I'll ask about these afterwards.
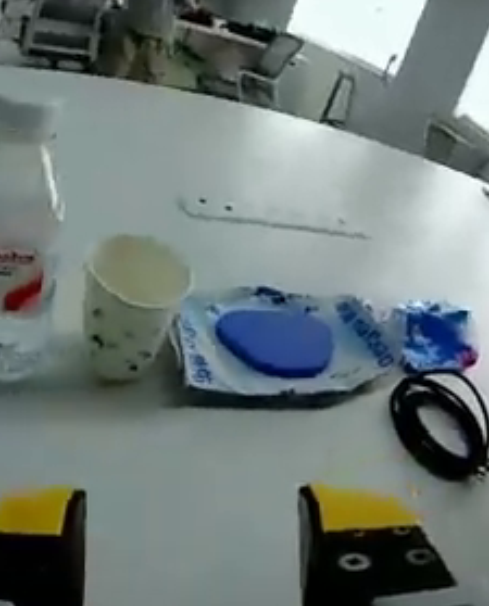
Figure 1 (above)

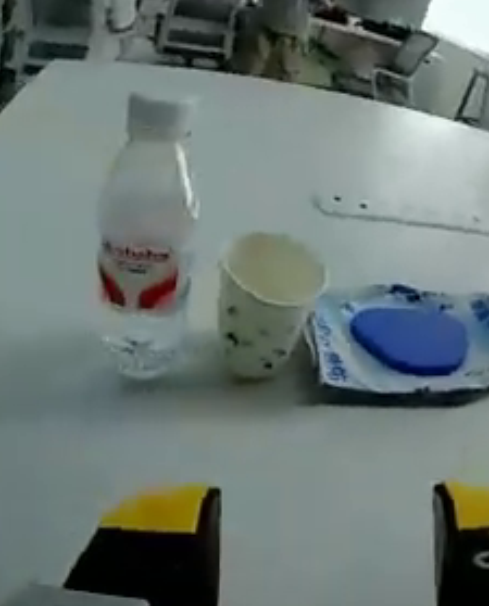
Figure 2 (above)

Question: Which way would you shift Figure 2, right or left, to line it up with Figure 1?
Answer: left

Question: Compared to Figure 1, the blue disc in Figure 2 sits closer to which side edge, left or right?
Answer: right

